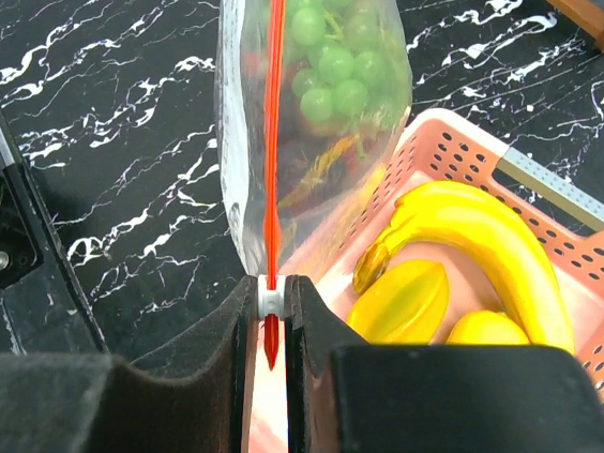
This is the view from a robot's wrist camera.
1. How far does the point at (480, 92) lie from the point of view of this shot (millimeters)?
403
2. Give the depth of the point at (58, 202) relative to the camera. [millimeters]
425
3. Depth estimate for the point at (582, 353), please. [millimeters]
314
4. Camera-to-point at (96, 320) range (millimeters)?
381
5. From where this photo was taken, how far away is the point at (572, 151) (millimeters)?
374
